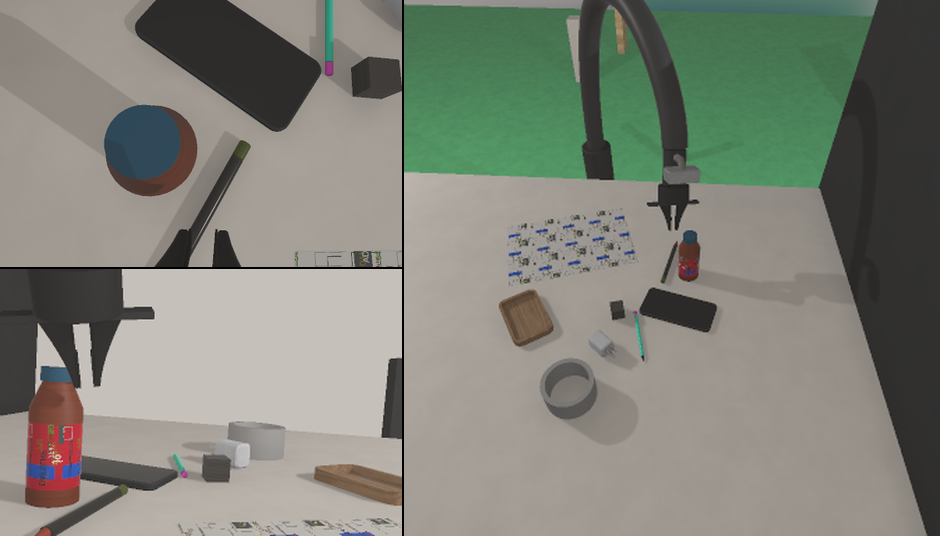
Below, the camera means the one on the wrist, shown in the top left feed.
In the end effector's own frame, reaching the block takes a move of 13.0 cm to the right, 5.8 cm up and 13.3 cm forward.
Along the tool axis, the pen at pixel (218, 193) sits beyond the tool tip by 9.6 cm.
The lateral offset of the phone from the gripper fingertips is 1.1 cm to the right.
